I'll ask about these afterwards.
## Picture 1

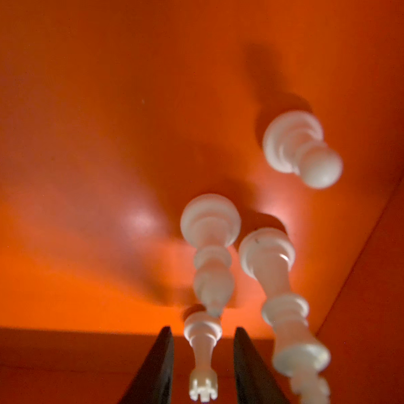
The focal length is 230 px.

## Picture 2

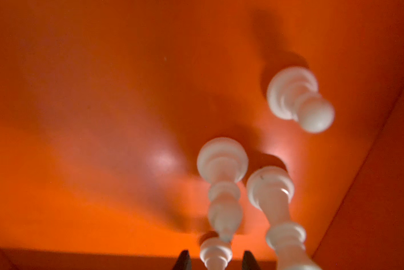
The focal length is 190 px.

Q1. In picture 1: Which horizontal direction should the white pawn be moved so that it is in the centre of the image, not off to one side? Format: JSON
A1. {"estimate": "left"}

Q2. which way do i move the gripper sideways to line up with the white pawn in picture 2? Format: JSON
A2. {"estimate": "right"}

